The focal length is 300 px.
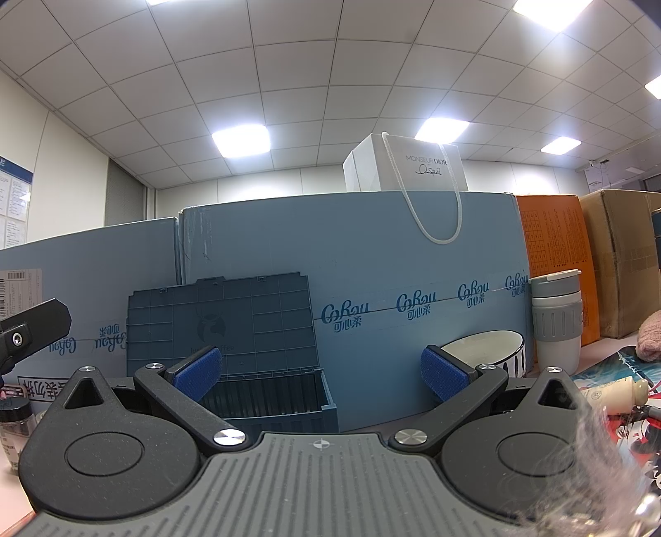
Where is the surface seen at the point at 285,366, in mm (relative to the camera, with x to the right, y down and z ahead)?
(-30, 82, 270)

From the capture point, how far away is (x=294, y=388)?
0.26m

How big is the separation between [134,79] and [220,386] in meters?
2.49

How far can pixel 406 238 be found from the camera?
0.34 meters

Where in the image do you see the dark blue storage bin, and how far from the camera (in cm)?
(269, 397), 26.2 cm

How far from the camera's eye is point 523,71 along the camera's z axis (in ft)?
6.10

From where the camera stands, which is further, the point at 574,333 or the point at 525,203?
the point at 525,203

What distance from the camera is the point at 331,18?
1488 mm

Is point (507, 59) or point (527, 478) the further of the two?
point (507, 59)

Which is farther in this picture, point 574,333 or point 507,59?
point 507,59

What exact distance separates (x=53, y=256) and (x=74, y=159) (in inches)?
111.93

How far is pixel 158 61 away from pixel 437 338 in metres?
2.39

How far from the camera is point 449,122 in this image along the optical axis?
9.691 ft

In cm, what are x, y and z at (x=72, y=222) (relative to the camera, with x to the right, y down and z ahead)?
(-222.4, -47.1, 210.1)

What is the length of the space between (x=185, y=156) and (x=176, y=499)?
3780mm

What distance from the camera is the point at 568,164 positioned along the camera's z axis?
393.1 cm

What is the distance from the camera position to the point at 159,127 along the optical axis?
246.9 centimetres

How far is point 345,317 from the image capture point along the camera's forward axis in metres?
0.32
